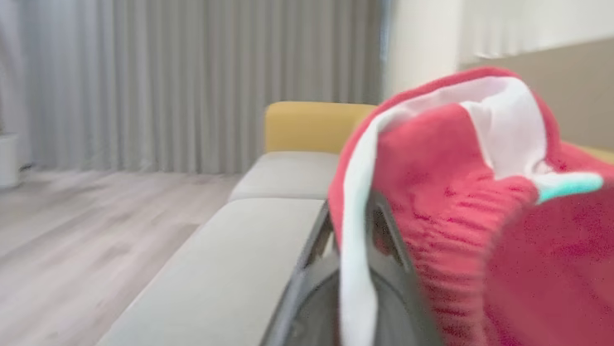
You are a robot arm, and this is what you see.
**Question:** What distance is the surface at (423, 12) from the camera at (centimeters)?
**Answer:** About 217.0 centimeters.

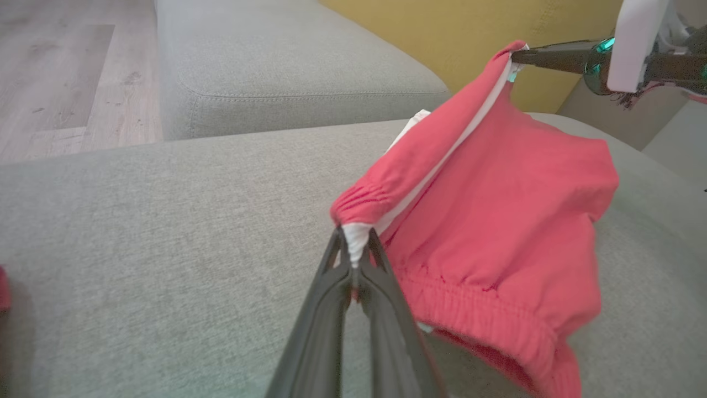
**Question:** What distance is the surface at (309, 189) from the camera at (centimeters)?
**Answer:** About 19.2 centimeters.

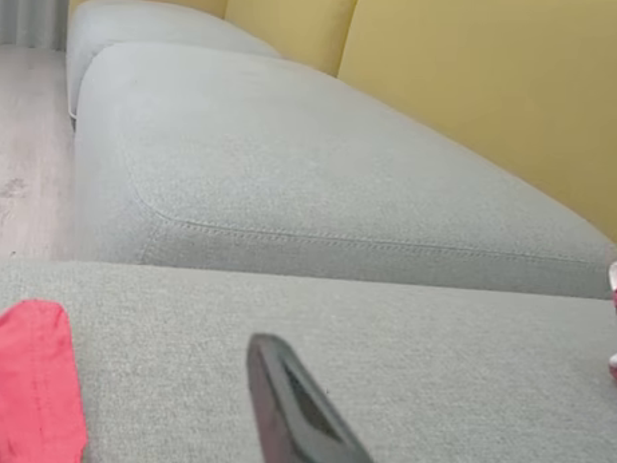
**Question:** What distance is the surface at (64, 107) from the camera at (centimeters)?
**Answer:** About 226.5 centimeters.

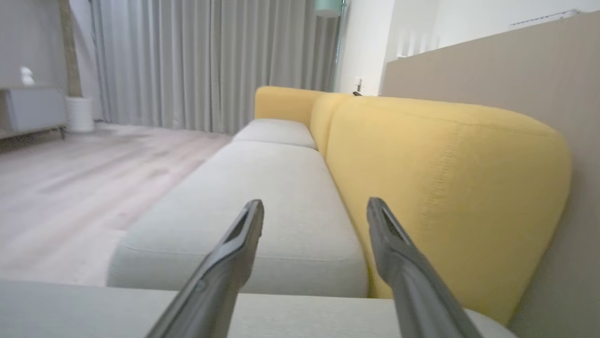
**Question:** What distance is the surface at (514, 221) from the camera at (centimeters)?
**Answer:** About 45.1 centimeters.

